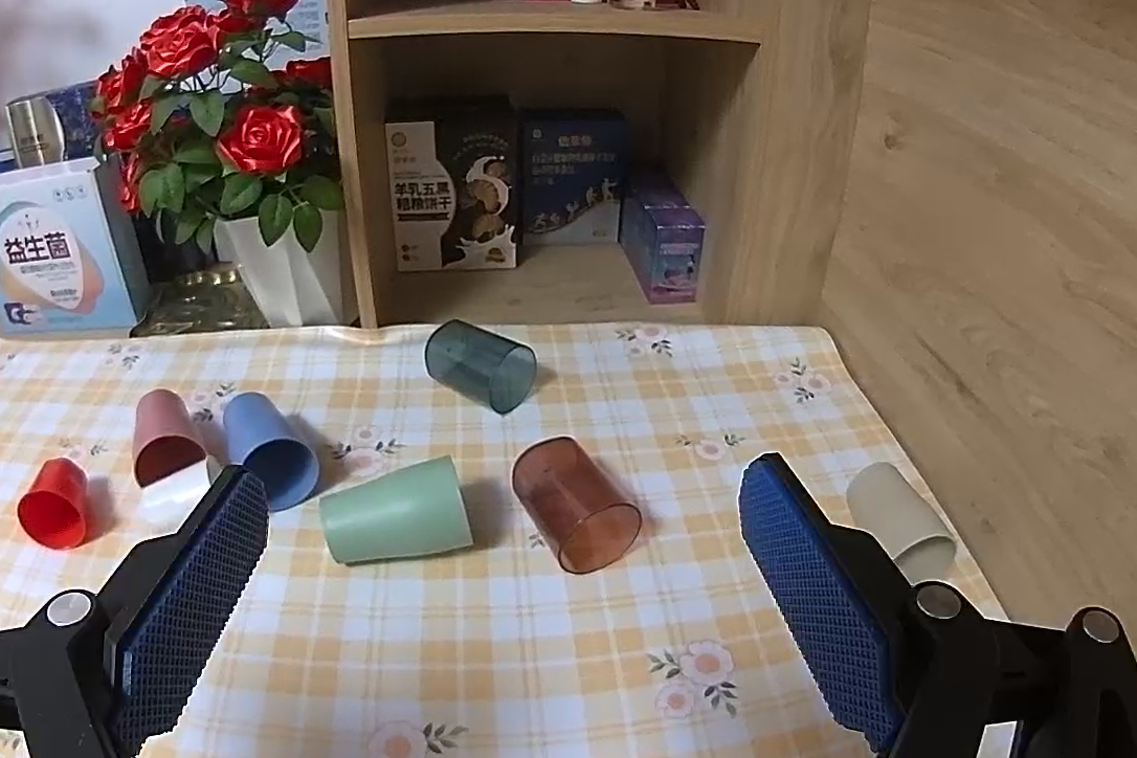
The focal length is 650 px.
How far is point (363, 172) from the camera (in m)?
0.662
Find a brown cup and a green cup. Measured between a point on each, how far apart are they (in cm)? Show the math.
Brown cup: at (569, 496), depth ≈ 45.5 cm
Green cup: at (405, 515), depth ≈ 44.9 cm
Gap across the image ≈ 11.9 cm
Depth gap = 45.5 - 44.9 = 0.6 cm
Total distance = √(gap across the image² + depth gap²) = √(11.9² + 0.6²) = 11.9 cm
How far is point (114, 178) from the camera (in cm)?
76.0
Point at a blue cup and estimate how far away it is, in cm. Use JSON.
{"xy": [260, 436], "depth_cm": 49.2}
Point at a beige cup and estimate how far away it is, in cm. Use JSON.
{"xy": [888, 506], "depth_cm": 42.5}
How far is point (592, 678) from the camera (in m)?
0.382
